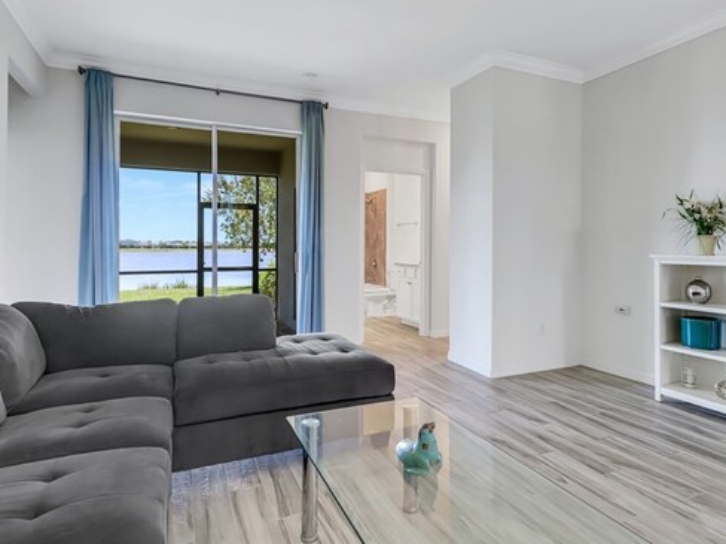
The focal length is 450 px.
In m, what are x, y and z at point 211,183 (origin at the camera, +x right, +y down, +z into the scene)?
(-1.56, -0.92, 4.82)

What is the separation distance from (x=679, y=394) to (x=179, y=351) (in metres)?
3.38

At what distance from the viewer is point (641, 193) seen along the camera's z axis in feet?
12.2

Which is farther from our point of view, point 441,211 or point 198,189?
point 441,211

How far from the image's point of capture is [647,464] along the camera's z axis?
7.50ft

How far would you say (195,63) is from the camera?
13.9 ft

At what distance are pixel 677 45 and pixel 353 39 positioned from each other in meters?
2.55

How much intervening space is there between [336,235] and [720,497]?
3.98 meters

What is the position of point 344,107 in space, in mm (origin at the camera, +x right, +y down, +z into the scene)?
(-198, -1845, 5146)

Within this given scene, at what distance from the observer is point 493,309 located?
396 centimetres

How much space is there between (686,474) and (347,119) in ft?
14.6

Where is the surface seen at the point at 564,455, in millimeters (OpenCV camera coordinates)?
(1109, 1009, 2413)

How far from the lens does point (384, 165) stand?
5.51m

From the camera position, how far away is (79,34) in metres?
3.73

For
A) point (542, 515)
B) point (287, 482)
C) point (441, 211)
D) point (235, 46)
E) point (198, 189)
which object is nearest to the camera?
point (542, 515)

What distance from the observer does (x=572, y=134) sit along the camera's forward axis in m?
4.26

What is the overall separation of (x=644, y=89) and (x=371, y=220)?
5.25m

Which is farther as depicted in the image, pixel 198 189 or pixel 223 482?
pixel 198 189

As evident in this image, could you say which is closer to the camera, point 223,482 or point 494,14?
point 223,482

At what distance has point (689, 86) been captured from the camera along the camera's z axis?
11.0 feet

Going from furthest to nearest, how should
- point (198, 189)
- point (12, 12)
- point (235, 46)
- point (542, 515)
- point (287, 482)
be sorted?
1. point (198, 189)
2. point (235, 46)
3. point (12, 12)
4. point (287, 482)
5. point (542, 515)

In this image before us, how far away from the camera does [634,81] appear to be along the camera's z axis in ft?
12.4

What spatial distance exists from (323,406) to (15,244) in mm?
3316
